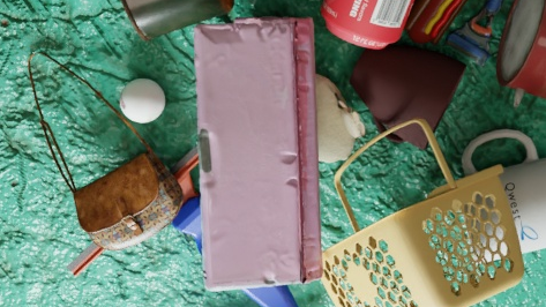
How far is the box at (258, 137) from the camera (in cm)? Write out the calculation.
Edge pixels: (253, 18), (263, 285)
Physical span ≈ 23.0 cm
Span in the image = √((263 − 253)² + (285 − 18)²) = 267 px
Focal length ≈ 1060 px
Distance = focal length × physical span / span in the image = 1060 × 23.0 / 267 = 91.3 cm
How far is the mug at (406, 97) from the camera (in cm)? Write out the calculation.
Edge pixels: (355, 64), (447, 108)
Physical span ≈ 9.4 cm
Span in the image = √((447 − 355)² + (108 − 64)²) = 102 px
Distance = focal length × physical span / span in the image = 1060 × 9.4 / 102 = 97.7 cm
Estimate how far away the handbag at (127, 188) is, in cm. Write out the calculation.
Edge pixels: (38, 53), (169, 224)
Physical span ≈ 19.5 cm
Span in the image = √((169 − 38)² + (224 − 53)²) = 215 px
Distance = focal length × physical span / span in the image = 1060 × 19.5 / 215 = 96.1 cm
